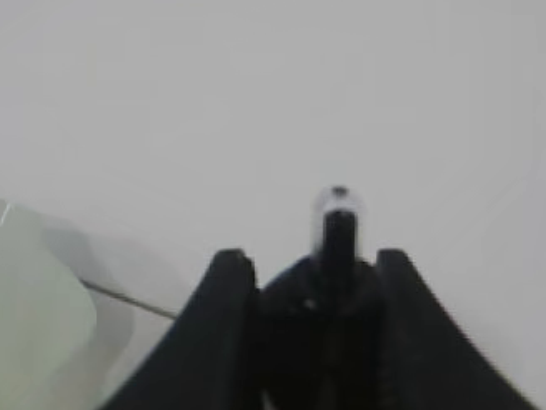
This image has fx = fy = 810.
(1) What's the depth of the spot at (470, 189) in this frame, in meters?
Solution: 0.422 m
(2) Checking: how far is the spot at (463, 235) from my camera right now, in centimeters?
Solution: 40.1 cm
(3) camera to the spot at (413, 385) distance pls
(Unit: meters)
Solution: 0.083 m
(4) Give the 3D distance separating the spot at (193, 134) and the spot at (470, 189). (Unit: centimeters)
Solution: 16.8 cm
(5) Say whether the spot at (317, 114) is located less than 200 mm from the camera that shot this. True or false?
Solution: false
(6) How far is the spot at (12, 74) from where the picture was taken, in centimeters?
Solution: 56.7 cm
